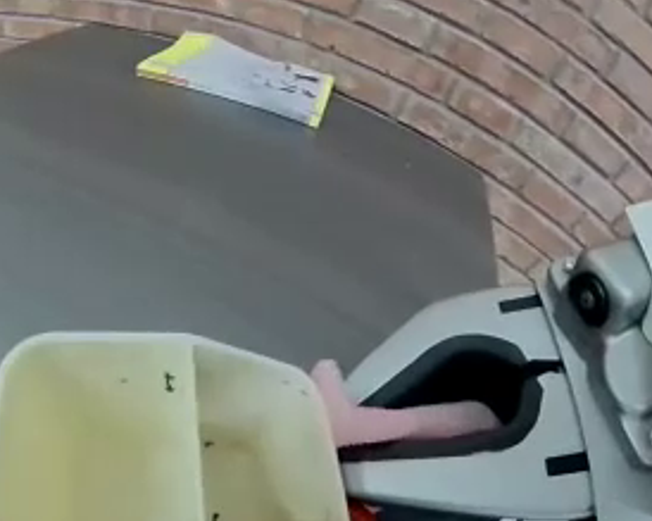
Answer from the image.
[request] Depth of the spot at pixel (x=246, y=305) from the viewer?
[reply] I'd estimate 24.2 centimeters.
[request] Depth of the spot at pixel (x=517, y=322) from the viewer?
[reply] I'd estimate 14.3 centimeters.
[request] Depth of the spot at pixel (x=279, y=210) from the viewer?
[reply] I'd estimate 33.6 centimeters.
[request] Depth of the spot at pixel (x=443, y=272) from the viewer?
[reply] I'd estimate 37.8 centimeters.
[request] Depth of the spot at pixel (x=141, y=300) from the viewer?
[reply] I'd estimate 21.0 centimeters.
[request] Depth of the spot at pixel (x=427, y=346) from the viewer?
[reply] I'd estimate 14.8 centimeters.
